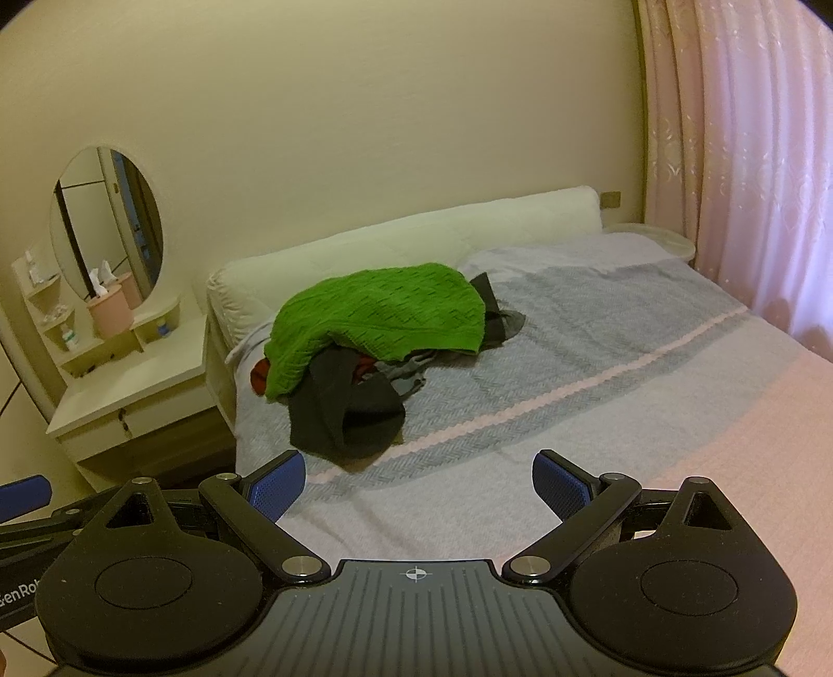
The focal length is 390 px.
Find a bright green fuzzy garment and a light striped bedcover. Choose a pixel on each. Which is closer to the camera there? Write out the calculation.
Bright green fuzzy garment: pixel (389, 313), depth ≈ 72.0 cm
Light striped bedcover: pixel (638, 370), depth ≈ 79.4 cm
Compare the depths: 72.0 < 79.4
Closer: bright green fuzzy garment
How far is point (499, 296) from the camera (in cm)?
89.0
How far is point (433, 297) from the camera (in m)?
0.781
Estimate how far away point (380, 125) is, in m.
0.889
